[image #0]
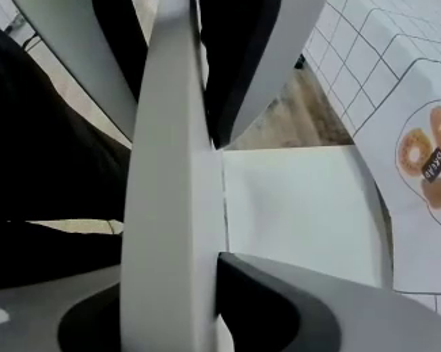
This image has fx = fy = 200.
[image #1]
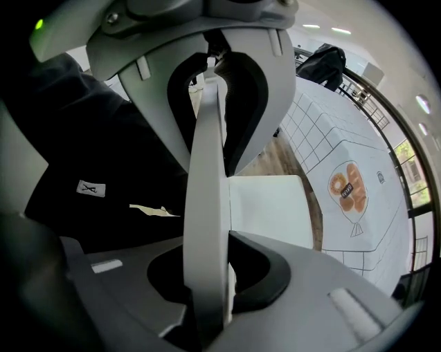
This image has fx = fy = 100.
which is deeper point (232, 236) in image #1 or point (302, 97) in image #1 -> point (302, 97) in image #1
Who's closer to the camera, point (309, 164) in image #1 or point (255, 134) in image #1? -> point (255, 134) in image #1
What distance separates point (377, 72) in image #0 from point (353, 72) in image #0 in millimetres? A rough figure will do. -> 59 mm
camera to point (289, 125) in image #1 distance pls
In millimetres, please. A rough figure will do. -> 411 mm
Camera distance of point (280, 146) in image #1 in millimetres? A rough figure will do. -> 1088 mm
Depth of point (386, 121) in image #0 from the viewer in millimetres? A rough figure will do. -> 270 mm
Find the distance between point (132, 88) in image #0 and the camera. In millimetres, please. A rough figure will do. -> 65 mm
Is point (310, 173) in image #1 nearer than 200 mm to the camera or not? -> no
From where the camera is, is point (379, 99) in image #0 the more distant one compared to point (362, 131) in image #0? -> no
